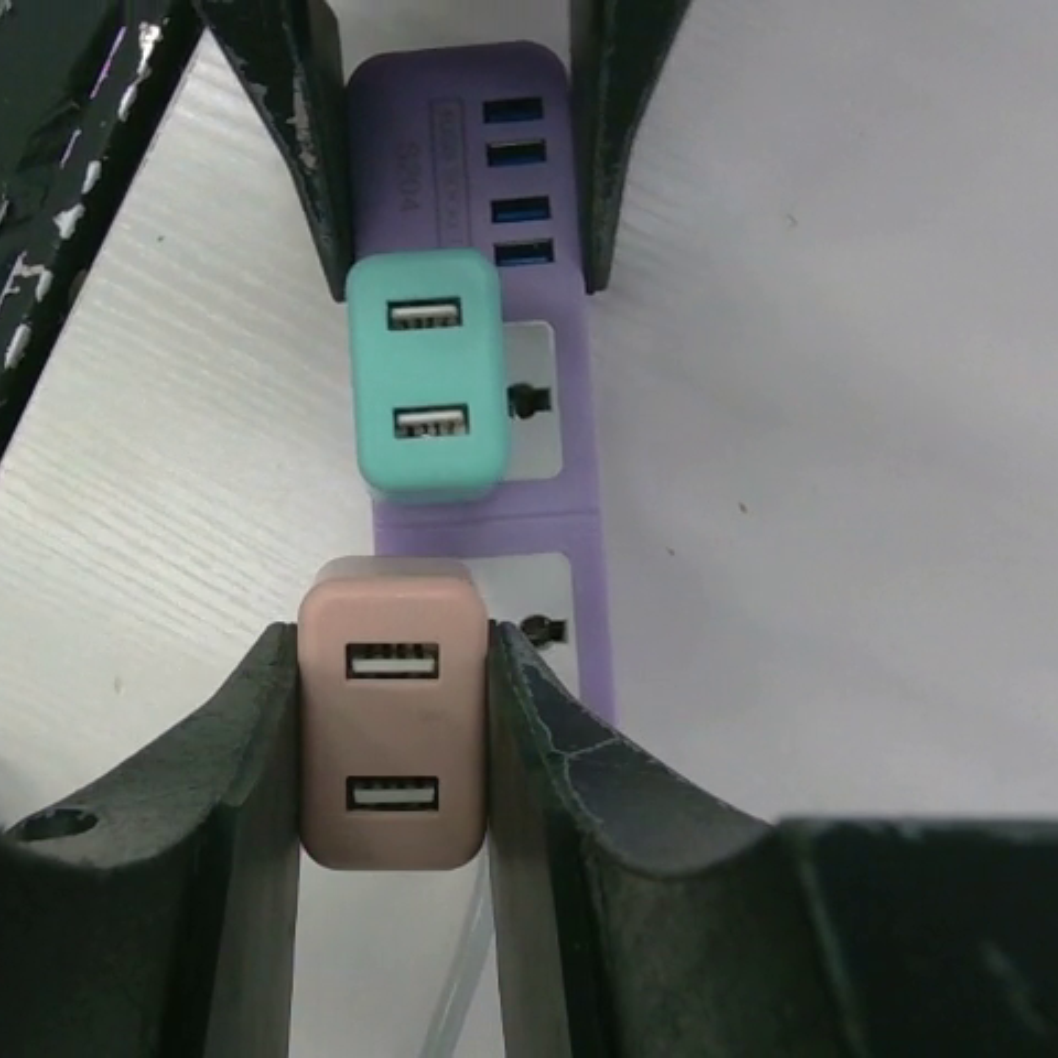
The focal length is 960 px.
Query: So how far is the purple socket strip located at [466, 181] from the teal plug located at [419, 296]? No need to be exact.
Result: 0.06 metres
Query: Quick one: is the teal plug located at [419, 296] under 0.041 metres wide? Reply YES or NO.
Result: YES
Query: In the real world, how long is the teal plug located at [419, 296]? No need to be exact.
Result: 0.04 metres
